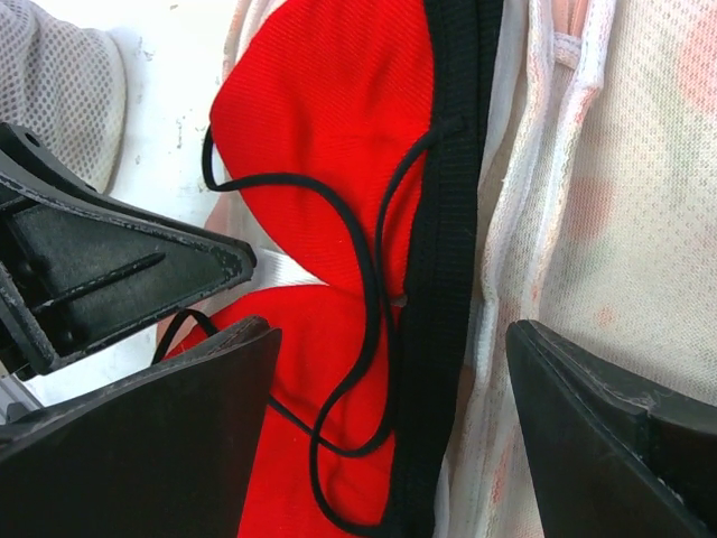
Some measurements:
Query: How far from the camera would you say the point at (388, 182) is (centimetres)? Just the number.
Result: 17.0
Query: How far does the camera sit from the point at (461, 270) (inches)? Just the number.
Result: 5.8
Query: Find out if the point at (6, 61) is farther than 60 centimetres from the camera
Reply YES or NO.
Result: NO
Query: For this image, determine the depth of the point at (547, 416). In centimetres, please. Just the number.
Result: 10.9
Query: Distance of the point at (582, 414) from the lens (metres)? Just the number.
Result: 0.088
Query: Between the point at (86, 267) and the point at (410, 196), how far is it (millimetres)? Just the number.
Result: 134
